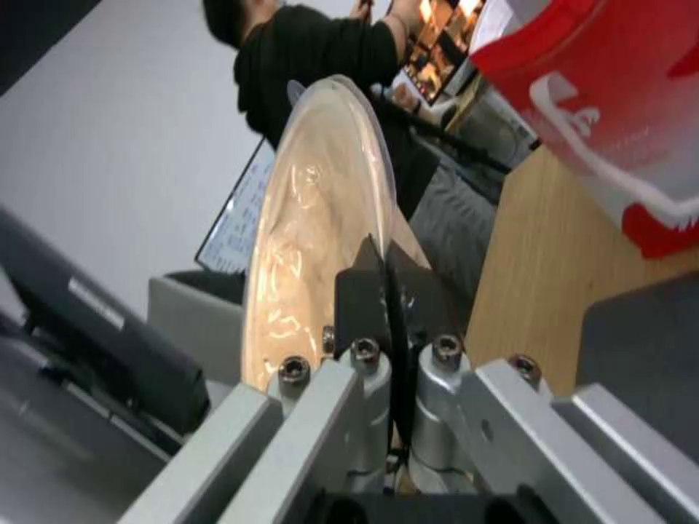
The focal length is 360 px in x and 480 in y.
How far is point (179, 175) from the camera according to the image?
264.7 cm

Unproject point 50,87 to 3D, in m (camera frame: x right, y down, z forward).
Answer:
(-2.237, -0.998, 2.643)

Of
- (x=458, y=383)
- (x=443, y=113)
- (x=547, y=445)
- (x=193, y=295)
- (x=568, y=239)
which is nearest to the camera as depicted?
(x=547, y=445)

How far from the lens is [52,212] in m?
2.438

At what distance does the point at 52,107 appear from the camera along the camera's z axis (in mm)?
2614

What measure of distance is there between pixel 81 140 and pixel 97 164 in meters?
0.189

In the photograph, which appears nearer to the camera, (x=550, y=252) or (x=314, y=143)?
(x=314, y=143)

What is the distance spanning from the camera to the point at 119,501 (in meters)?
0.632

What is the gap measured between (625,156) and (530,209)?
1.301 ft

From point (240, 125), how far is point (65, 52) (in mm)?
1406

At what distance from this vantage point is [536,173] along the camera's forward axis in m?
0.733

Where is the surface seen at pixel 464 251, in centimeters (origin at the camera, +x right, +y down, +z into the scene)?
(32.3, -2.8, 99.1)

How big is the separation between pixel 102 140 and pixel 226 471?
3.204 metres

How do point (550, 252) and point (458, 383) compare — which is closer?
point (458, 383)

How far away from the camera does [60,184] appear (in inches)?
98.09

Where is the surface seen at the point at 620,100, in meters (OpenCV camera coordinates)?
(0.212, -0.096, 0.274)

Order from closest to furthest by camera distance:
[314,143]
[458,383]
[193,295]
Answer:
[458,383] → [314,143] → [193,295]

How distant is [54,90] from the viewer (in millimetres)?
2645

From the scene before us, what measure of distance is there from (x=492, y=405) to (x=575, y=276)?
0.520m

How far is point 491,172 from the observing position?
1403 millimetres

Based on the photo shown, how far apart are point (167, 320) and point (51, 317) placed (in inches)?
34.92

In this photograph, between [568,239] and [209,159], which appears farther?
[209,159]

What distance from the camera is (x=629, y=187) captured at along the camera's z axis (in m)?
0.332
